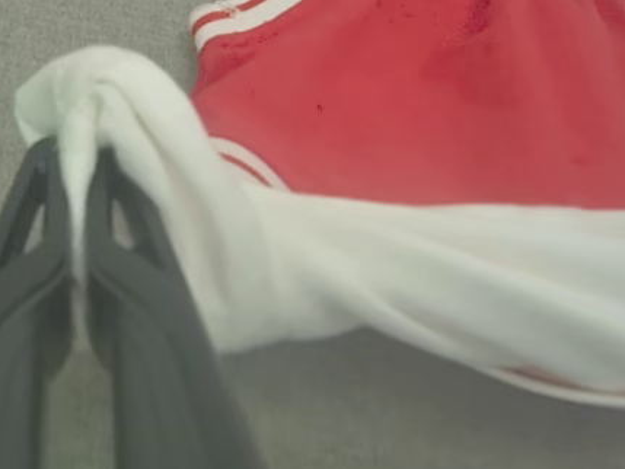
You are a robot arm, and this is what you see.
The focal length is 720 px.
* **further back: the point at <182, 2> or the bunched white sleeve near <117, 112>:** point at <182, 2>
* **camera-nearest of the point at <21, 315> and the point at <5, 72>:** point at <21, 315>
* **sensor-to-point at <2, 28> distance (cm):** 19.7
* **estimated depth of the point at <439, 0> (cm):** 28.2
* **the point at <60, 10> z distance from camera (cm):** 21.4
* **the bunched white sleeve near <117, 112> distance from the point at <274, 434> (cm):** 9.3
